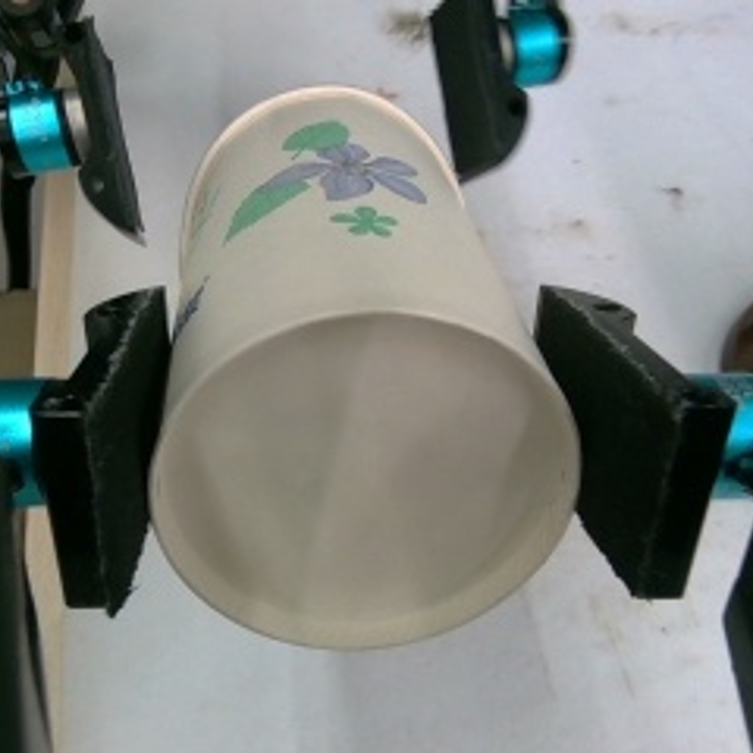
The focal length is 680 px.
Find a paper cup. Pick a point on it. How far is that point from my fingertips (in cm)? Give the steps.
Where the fingertips would meet: at (351, 415), depth ~ 11.2 cm
Paper cup: at (365, 475), depth ~ 8.9 cm
Forward = object depth - fingertip depth = 8.9 - 11.2 = -2.3 cm
Right of the fingertips ~ 0.0 cm
Down from the fingertips ~ 0.6 cm
Distance = sqrt(forward**2 + right**2 + down**2) = sqrt((-2.3)**2 + 0.0**2 + 0.6**2) = 2.4 cm
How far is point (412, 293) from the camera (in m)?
0.08
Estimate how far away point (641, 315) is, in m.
0.26
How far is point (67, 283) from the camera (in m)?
0.27
